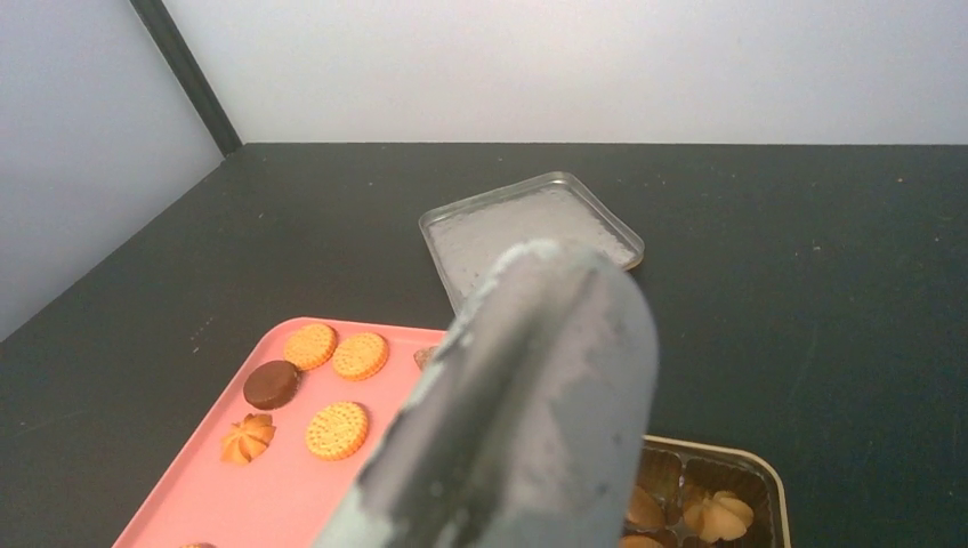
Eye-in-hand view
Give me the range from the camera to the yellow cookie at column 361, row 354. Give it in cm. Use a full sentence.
Measured from the camera, the yellow cookie at column 361, row 354 is 42.4 cm away.
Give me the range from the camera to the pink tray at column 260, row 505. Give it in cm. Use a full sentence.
Measured from the camera, the pink tray at column 260, row 505 is 35.0 cm away.
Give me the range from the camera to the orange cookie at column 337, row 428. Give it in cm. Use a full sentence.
Measured from the camera, the orange cookie at column 337, row 428 is 37.3 cm away.
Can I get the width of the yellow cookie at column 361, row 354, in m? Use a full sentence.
From the image, the width of the yellow cookie at column 361, row 354 is estimated at 0.048 m.
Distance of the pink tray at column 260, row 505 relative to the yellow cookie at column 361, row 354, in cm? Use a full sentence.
The actual distance between the yellow cookie at column 361, row 354 and the pink tray at column 260, row 505 is close to 13.3 cm.
